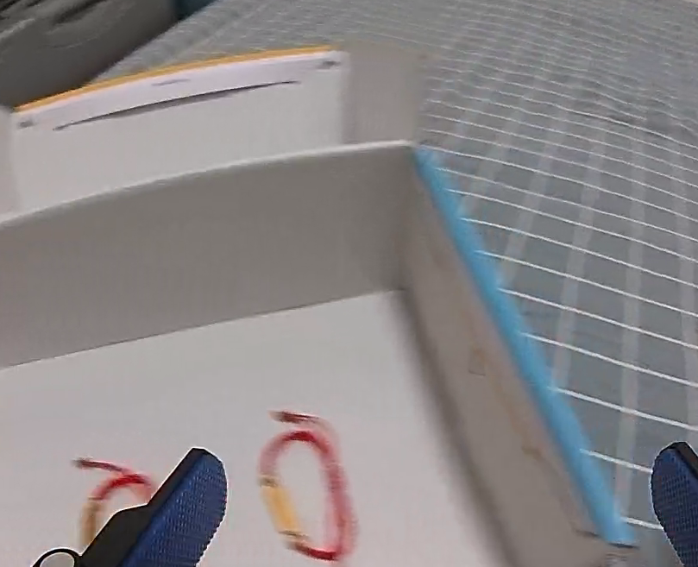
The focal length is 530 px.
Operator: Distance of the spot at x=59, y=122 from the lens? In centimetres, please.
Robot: ~44.8 cm
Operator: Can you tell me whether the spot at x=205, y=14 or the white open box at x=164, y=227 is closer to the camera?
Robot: the white open box at x=164, y=227
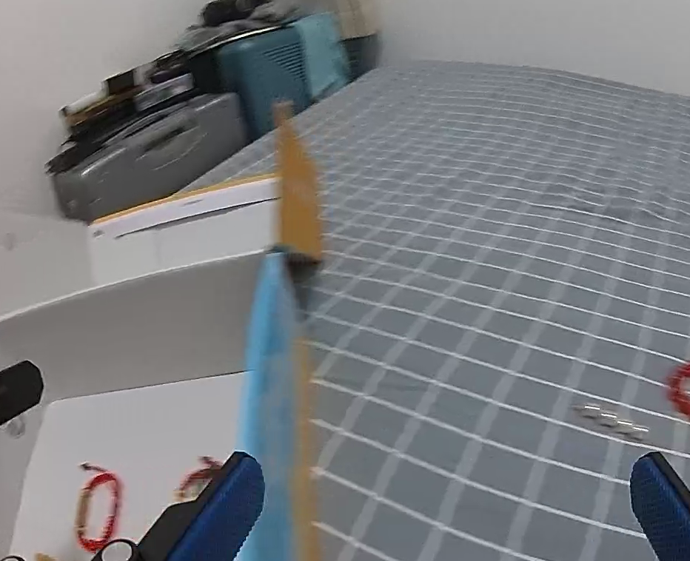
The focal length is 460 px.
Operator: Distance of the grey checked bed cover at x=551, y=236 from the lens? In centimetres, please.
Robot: ~52.7 cm
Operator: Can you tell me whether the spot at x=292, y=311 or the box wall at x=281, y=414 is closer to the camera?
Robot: the box wall at x=281, y=414
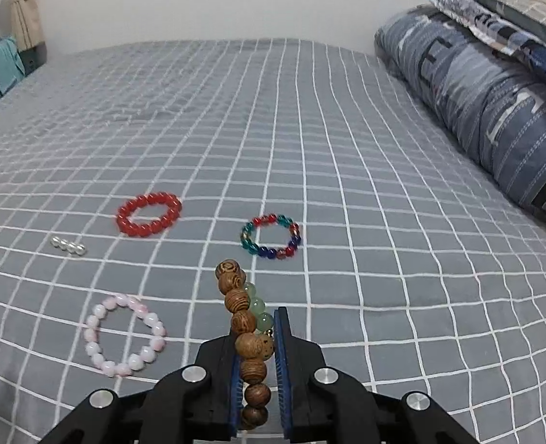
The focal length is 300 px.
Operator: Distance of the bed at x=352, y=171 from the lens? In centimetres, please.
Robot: ~43.7 cm
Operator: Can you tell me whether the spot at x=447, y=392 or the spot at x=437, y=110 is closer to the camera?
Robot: the spot at x=447, y=392
